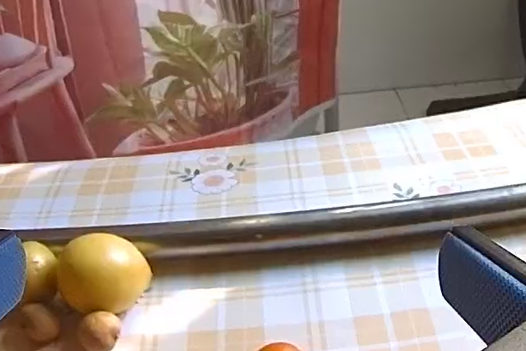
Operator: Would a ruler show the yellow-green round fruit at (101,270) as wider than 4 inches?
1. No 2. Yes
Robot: 1
